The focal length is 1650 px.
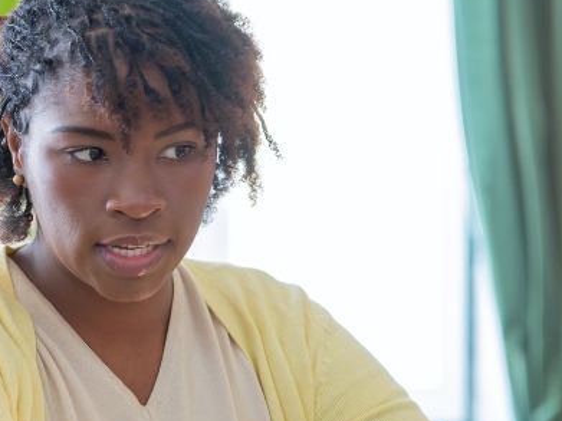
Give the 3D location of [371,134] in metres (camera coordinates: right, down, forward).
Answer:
(0.24, -0.20, 4.40)

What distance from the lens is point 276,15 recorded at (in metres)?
4.33

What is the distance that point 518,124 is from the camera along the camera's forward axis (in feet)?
13.9

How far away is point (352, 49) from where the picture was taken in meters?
4.38

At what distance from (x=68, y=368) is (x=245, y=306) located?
0.26 m

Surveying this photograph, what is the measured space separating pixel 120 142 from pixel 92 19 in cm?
14

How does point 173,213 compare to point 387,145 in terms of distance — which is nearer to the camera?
point 173,213

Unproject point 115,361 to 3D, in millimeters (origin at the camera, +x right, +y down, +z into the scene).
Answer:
(-174, 159, 1728)

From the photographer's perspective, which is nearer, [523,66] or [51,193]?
[51,193]

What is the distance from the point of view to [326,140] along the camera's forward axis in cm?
437

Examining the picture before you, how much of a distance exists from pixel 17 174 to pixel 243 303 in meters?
0.29

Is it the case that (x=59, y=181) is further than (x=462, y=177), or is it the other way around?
(x=462, y=177)

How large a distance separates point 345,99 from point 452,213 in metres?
0.41

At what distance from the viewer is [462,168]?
4425 mm

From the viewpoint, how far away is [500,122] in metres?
4.24

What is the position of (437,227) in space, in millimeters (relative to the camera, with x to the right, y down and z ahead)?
(414, 46, 4452)

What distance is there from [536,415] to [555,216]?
1.67 ft

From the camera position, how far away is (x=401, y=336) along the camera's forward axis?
14.6 ft

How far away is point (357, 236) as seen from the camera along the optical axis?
4383 millimetres

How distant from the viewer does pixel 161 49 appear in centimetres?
166

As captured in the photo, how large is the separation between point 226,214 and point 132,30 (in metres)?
2.54
